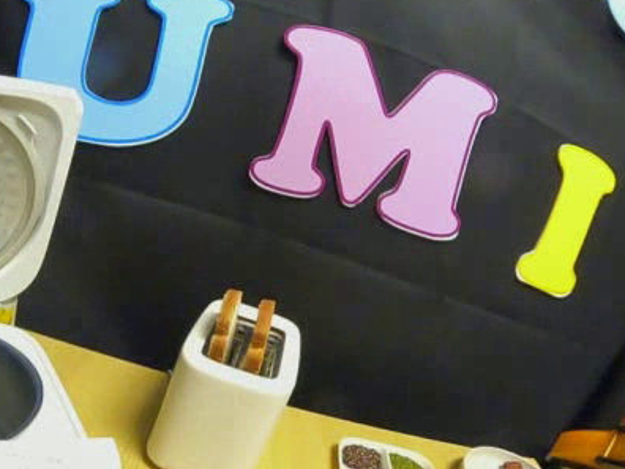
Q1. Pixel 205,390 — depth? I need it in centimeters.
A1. I'd estimate 43.9 cm.

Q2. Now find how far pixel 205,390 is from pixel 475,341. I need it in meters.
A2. About 0.510 m apart.

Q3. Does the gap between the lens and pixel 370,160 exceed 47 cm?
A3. yes

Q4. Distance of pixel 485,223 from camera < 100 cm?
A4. yes

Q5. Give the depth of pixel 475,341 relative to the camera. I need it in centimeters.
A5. Depth: 78.7 cm.

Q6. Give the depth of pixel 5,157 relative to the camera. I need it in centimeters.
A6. Roughly 34.3 cm from the viewpoint.

